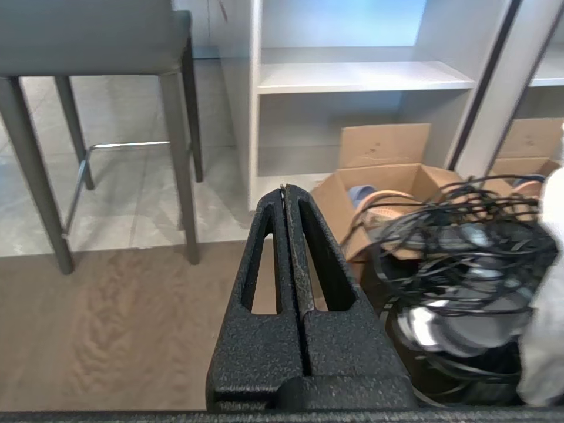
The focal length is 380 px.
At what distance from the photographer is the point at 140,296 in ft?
3.162

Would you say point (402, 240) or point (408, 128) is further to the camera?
point (408, 128)

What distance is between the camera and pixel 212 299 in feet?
3.196

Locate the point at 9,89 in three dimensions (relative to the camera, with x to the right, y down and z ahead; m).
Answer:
(-0.548, -0.246, 0.721)

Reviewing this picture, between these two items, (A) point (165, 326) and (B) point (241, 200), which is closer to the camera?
(A) point (165, 326)

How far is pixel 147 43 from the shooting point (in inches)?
27.88

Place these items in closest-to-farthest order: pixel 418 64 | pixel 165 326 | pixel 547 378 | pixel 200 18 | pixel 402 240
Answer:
1. pixel 547 378
2. pixel 402 240
3. pixel 165 326
4. pixel 418 64
5. pixel 200 18

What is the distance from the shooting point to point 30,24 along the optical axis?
0.652 meters

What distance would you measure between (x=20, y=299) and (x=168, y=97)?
2.161 ft

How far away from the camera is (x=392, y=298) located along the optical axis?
2.219 feet

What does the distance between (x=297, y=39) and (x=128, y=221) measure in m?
0.779

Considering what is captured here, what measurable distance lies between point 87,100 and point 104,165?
0.720 m

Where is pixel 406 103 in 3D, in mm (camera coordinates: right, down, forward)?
(421, -366, 1317)

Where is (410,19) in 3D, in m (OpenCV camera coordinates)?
(0.392, -0.590, 1.191)

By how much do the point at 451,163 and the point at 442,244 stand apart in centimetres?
52.0

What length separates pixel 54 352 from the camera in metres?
0.827

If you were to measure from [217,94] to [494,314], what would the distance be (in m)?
1.816

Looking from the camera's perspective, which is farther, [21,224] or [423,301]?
[21,224]

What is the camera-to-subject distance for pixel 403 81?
97.1 centimetres

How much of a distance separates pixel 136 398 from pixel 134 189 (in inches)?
30.48

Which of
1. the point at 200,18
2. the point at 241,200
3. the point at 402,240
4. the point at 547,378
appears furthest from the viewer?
the point at 200,18

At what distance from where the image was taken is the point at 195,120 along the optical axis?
1236 mm

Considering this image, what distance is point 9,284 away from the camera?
3.149 ft
